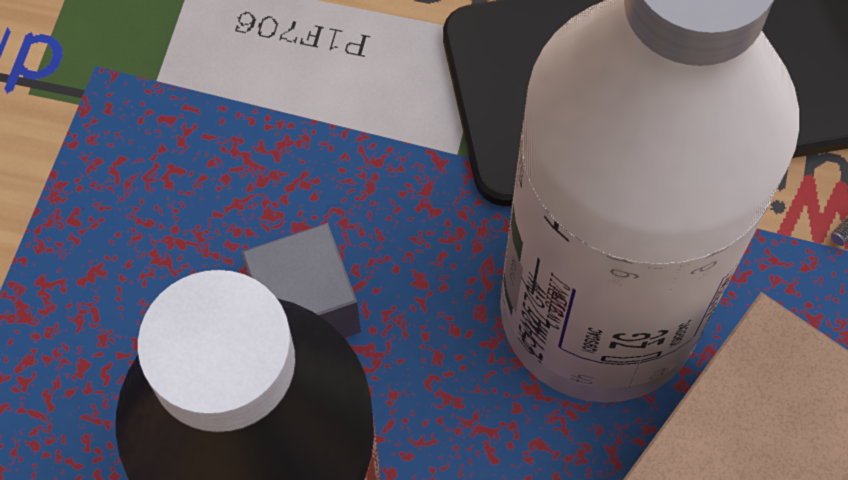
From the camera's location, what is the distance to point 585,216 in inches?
13.30

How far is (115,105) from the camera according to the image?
49.5 cm

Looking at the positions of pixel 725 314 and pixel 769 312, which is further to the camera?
pixel 725 314

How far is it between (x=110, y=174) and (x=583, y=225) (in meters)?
0.204

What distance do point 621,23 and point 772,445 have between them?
0.131m

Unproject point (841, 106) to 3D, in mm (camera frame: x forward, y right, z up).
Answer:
(485, 142, 45)

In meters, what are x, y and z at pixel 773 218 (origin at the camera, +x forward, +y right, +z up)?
(0.478, 0.117, 0.007)

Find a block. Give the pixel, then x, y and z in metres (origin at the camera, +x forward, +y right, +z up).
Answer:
(307, 276), at (0.439, -0.036, -0.011)

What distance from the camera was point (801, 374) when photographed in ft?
1.268

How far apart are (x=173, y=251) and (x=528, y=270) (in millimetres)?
136

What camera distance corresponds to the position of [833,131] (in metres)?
0.482

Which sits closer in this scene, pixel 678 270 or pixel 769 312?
pixel 678 270

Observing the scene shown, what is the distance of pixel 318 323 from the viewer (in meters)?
0.332

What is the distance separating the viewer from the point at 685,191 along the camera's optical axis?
1.061 feet

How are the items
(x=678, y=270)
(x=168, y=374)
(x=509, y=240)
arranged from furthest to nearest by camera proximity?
(x=509, y=240), (x=678, y=270), (x=168, y=374)

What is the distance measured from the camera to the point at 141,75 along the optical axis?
500 mm

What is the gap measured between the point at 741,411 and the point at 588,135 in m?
0.102

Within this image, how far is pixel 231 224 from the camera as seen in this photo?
1.565ft
